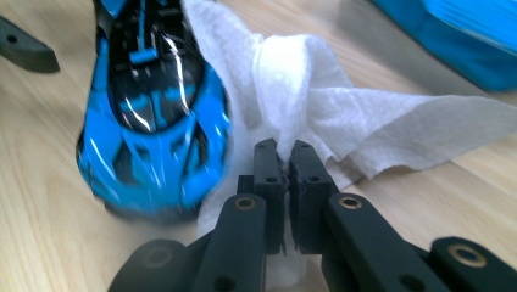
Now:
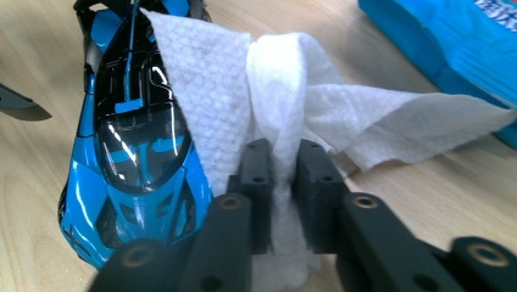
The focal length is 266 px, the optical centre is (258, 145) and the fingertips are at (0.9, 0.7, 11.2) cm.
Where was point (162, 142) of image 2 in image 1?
[174, 91]
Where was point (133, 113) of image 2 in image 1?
[146, 64]
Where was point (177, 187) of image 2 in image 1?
[189, 131]
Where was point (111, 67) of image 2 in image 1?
[124, 24]
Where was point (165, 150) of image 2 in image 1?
[176, 97]
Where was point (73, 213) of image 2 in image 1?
[90, 153]
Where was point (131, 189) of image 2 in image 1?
[144, 132]
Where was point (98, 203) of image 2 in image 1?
[113, 145]
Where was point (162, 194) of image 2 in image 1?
[175, 136]
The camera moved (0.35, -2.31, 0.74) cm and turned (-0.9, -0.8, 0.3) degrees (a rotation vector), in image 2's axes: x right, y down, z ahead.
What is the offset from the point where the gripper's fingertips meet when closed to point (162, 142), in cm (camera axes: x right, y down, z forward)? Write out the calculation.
In image 1: (174, 91)
Lens distortion: small
Corrected for the turn = (174, 91) rotated by (0.9, 0.8, -0.3) degrees = (178, 87)
Disparity in y = 87 − 142 = -55 px
Pixels from centre = 87 − 145 = -58 px
Depth = (focal length × move down − pixels from centre × move ahead) ÷ disparity = (266 × (-2.31) − (-58) × 0.74) ÷ (-55) = (-614.46 − (-42.92)) ÷ (-55) = -571.54 ÷ (-55) = 10.4 cm
Right of the camera = (x − centre x) × depth ÷ focal length = (162 − 258) × 10.4 ÷ 266 = -3.8 cm
Down from the camera = (y − centre y) × depth ÷ focal length = (142 − 145) × 10.4 ÷ 266 = -0.1 cm
Offset = (right, down, depth) − fingertips = (-3.8, -0.1, 10.4) − (0.9, 0.7, 11.2) = (-4.7, -0.8, -0.8) cm
Between the fingers? maybe
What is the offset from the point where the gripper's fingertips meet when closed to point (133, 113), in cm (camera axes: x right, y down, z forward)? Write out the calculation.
In image 1: (146, 64)
Lens distortion: small
Corrected for the turn = (146, 64) rotated by (0.9, 0.8, -0.3) degrees = (149, 60)
Disparity in y = 60 − 113 = -53 px
Pixels from centre = 60 − 145 = -85 px
Depth = (focal length × move down − pixels from centre × move ahead) ÷ disparity = (266 × (-2.31) − (-85) × 0.74) ÷ (-53) = (-614.46 − (-62.9)) ÷ (-53) = -551.56 ÷ (-53) = 10.4 cm
Right of the camera = (x − centre x) × depth ÷ focal length = (133 − 258) × 10.4 ÷ 266 = -4.9 cm
Down from the camera = (y − centre y) × depth ÷ focal length = (113 − 145) × 10.4 ÷ 266 = -1.3 cm
Offset = (right, down, depth) − fingertips = (-4.9, -1.3, 10.4) − (0.9, 0.7, 11.2) = (-5.8, -2.0, -0.8) cm
Between the fingers? no
